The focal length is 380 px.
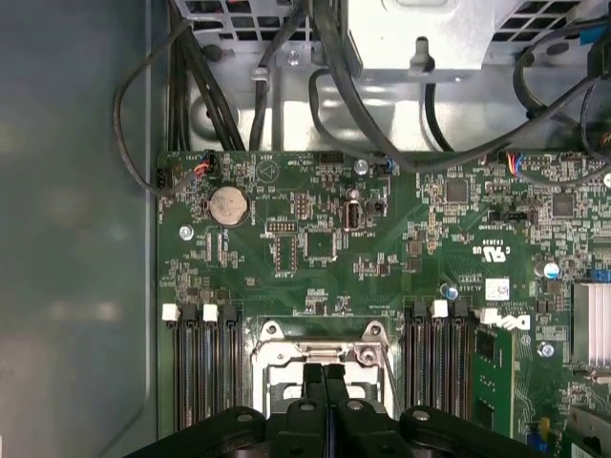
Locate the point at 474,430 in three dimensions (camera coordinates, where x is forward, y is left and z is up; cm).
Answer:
(9.8, -4.5, -5.2)

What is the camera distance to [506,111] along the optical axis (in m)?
0.22

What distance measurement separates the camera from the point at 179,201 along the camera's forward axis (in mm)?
205

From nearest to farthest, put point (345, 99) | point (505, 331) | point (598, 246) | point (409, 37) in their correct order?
point (409, 37) < point (345, 99) < point (505, 331) < point (598, 246)

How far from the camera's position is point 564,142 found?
8.26 inches

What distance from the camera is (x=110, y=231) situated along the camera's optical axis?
162 mm

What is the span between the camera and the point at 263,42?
212 mm

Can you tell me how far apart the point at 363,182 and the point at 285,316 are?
0.08 meters

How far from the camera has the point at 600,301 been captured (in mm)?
193

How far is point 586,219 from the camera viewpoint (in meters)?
0.20

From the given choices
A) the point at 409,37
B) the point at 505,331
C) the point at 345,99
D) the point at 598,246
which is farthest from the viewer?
the point at 598,246

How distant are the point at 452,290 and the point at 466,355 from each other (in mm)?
36

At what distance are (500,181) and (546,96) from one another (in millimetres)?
63

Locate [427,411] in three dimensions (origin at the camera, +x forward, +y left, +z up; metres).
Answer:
(0.108, -0.036, -0.051)

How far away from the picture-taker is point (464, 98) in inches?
8.57

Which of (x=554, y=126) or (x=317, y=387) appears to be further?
(x=554, y=126)

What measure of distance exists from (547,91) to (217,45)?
0.19m

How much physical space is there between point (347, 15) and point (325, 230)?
4.20 inches

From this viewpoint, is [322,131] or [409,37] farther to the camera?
[322,131]

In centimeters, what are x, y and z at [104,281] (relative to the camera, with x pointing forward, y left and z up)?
(15.6, 8.3, -2.0)

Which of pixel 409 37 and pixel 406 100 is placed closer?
pixel 409 37

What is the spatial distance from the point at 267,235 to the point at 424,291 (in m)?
0.09

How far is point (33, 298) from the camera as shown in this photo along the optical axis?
113 millimetres
